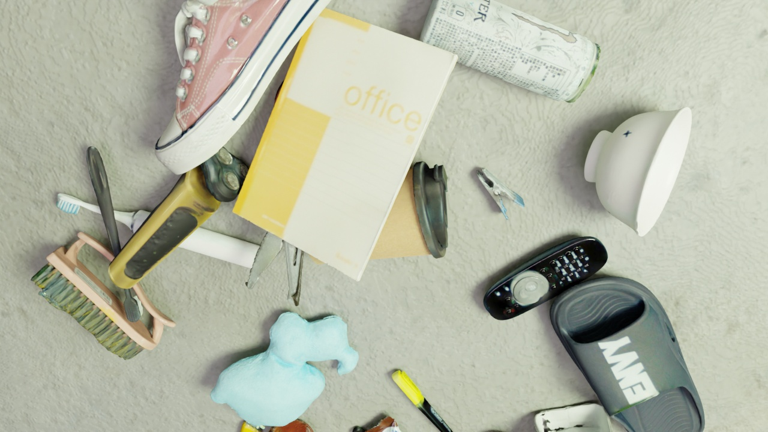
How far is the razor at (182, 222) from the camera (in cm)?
53.1
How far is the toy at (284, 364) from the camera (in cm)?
62.1
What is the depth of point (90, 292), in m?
0.556
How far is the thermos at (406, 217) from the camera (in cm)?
53.0
